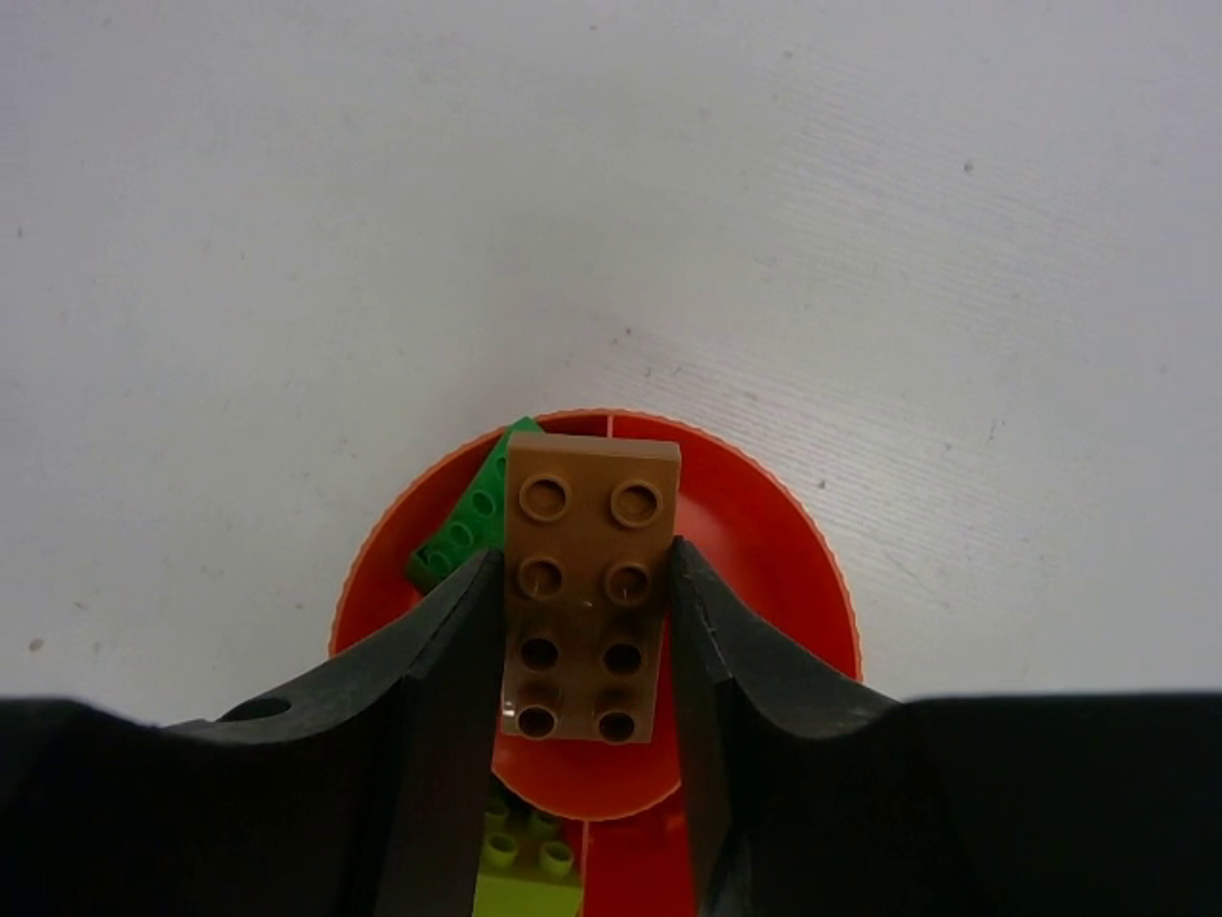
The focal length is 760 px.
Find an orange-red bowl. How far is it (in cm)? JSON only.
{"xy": [774, 554], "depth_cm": 23.4}
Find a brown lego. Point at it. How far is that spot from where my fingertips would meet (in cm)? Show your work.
Where the fingertips would meet: pixel (588, 561), depth: about 14.9 cm
Brown lego: pixel (590, 579), depth: about 14.1 cm
Ahead = object depth - fingertip depth = 14.1 - 14.9 = -0.8 cm
Right of the fingertips: about 0.1 cm
Down from the fingertips: about 0.2 cm
Distance = sqrt(ahead^2 + right^2 + down^2) = sqrt((-0.8)^2 + 0.1^2 + 0.2^2) = 0.8 cm
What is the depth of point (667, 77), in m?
0.328
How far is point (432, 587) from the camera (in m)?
0.234
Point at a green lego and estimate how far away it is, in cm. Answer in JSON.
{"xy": [463, 520], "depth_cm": 22.2}
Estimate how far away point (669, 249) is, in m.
0.319
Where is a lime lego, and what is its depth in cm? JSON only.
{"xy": [526, 885], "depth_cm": 19.2}
